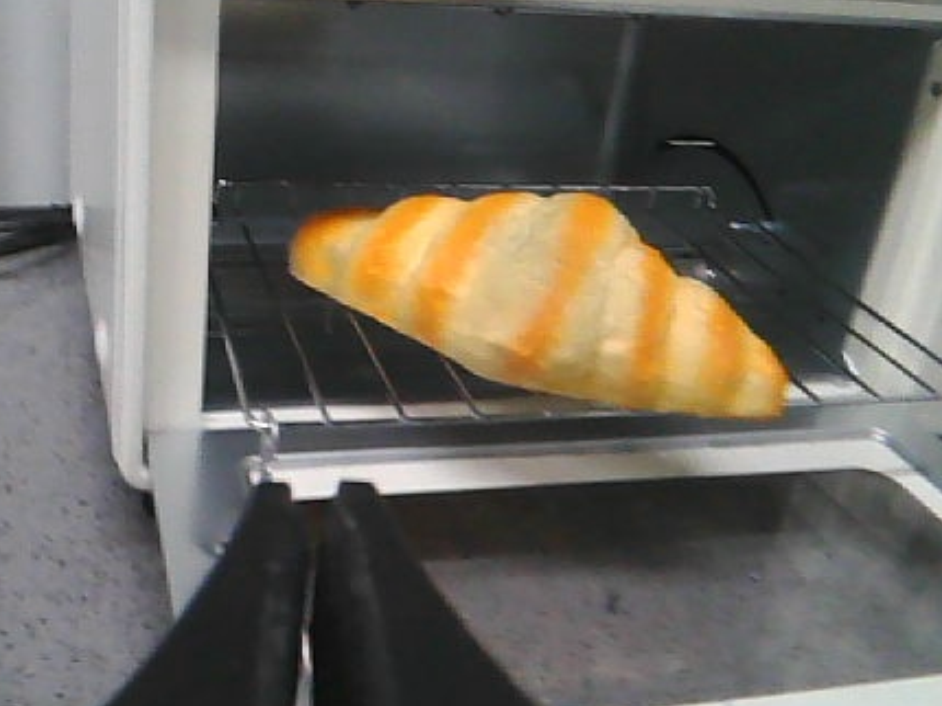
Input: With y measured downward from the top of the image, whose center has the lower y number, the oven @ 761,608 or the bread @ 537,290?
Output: the bread
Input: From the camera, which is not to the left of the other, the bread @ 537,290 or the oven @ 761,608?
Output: the oven
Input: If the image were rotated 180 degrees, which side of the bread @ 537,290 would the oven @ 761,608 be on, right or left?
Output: left
